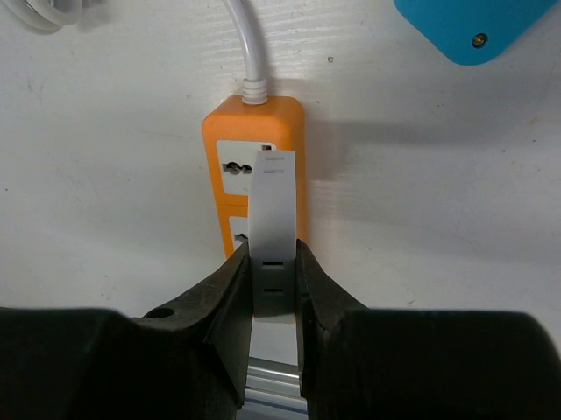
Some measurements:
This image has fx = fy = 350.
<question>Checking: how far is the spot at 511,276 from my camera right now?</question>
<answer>219 mm</answer>
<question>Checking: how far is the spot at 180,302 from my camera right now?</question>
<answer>85 mm</answer>
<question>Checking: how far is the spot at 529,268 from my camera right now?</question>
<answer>212 mm</answer>
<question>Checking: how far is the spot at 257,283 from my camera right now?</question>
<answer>134 mm</answer>
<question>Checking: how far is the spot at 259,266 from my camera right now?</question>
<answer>133 mm</answer>
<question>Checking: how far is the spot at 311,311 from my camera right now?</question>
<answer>79 mm</answer>
